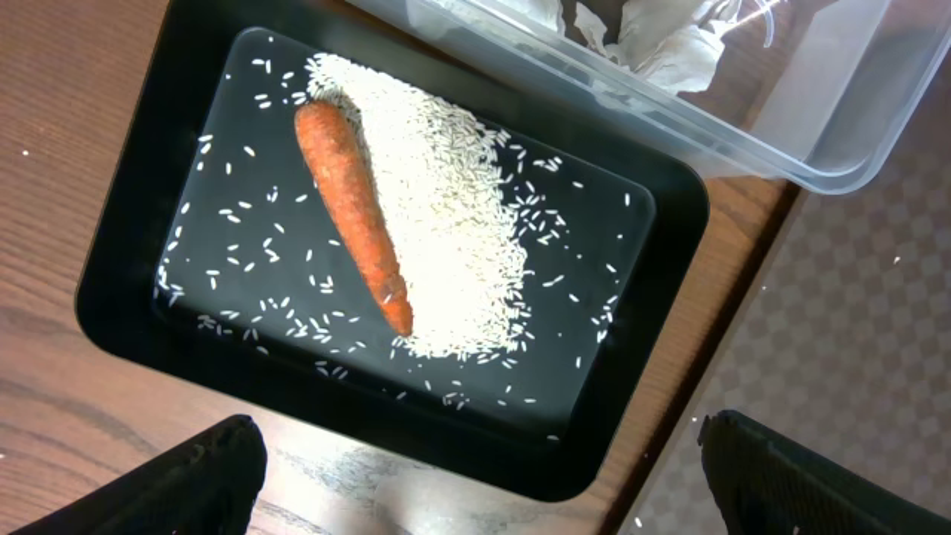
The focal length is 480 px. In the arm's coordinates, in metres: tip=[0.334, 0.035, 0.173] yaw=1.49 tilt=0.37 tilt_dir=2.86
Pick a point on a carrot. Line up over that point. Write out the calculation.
Carrot: pixel (324, 134)
Spot straight below the gripper: (451, 299)
Error right in the image: about -0.063 m
Error up in the image: about 0.086 m
Image right, in the arm's axes = (cos(yaw), sin(yaw)) = (cos(1.49), sin(1.49)) = (0.081, 0.997)
Image up, in the arm's axes = (-sin(yaw), cos(yaw)) = (-0.997, 0.081)
Move = error right * image right + error up * image up = -0.063 * (0.081, 0.997) + 0.086 * (-0.997, 0.081) = (-0.091, -0.056) m
Target = tip + move = (0.334, 0.035) + (-0.091, -0.056) = (0.243, -0.021) m
Length of the move = sqrt((-0.091)^2 + (-0.056)^2) = 0.107 m
Already lined up (within 0.02 m)? 0.107 >= 0.02, so no
